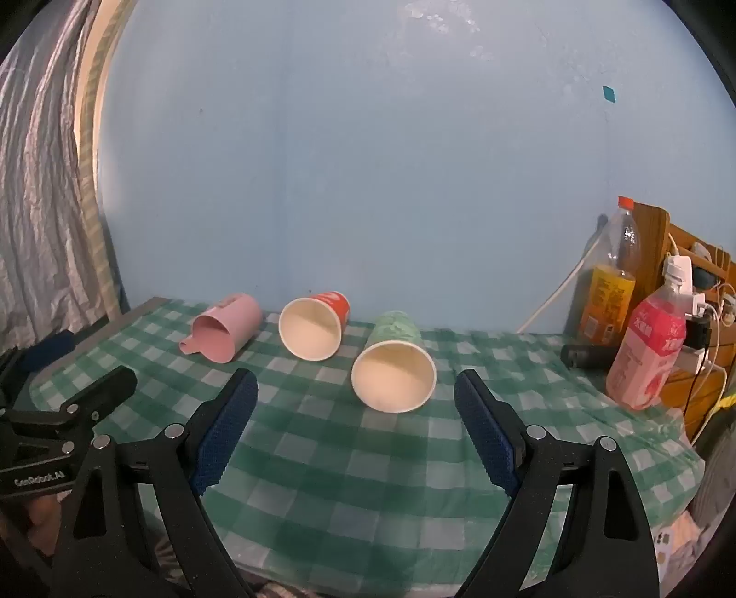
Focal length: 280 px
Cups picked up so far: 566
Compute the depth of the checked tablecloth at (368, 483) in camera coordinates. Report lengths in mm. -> 204 millimetres.
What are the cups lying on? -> A checked tablecloth
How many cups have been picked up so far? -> 566 cups
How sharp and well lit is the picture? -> It is evenly lit and clear enough to make out the objects, though a little soft.
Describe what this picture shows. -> Black gripper jaws reach toward a table with a green checked cloth, where three cups lie on their sides and two plastic bottles stand at the right, in front of a light blue wall.
